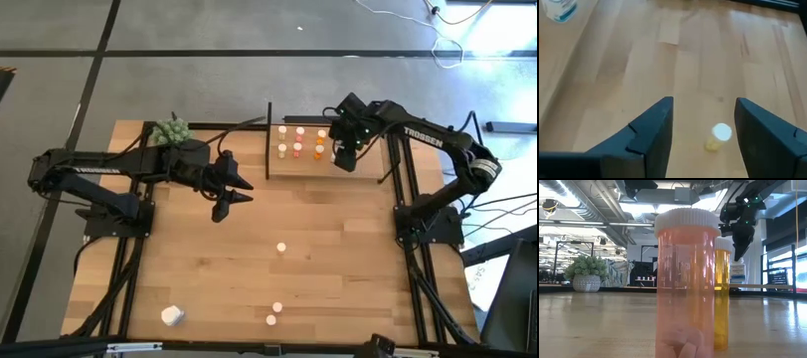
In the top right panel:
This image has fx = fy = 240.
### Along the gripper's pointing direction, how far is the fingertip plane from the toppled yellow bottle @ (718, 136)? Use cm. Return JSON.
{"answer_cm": 18.8}

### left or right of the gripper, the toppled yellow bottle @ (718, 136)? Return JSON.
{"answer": "right"}

